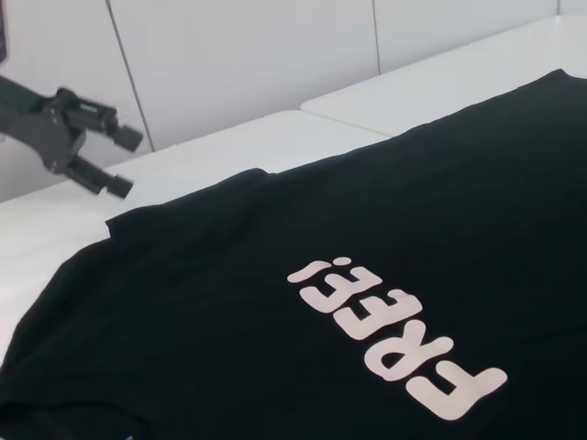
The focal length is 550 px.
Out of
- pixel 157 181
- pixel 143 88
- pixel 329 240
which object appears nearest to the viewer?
pixel 329 240

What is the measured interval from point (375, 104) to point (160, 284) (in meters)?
0.459

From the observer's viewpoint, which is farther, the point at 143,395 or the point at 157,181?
the point at 157,181

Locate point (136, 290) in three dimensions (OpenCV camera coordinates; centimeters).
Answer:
(-12.5, 5.3, 42.9)

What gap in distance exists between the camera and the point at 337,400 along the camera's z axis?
29.6cm

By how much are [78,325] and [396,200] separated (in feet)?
0.913

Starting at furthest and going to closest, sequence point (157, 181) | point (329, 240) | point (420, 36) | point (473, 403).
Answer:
point (420, 36) > point (157, 181) > point (329, 240) > point (473, 403)

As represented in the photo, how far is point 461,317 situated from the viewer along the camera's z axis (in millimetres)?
338

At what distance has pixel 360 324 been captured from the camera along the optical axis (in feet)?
1.141

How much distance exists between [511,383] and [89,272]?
1.091 ft

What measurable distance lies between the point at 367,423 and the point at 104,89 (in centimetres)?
63.0

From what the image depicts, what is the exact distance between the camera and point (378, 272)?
0.396 meters

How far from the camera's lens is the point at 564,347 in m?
0.302

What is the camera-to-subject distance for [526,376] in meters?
0.289

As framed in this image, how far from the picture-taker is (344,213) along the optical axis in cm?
48.8

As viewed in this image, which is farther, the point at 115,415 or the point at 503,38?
the point at 503,38

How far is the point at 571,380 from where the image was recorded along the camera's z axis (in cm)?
28.1

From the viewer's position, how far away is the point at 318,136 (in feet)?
2.279

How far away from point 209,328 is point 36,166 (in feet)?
1.620

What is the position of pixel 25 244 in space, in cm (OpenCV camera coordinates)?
(-27.1, 2.3, 55.5)

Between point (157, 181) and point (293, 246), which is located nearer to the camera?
point (293, 246)

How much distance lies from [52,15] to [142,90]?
0.141 metres

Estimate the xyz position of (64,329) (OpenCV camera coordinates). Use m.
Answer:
(-0.166, 0.077, 0.398)
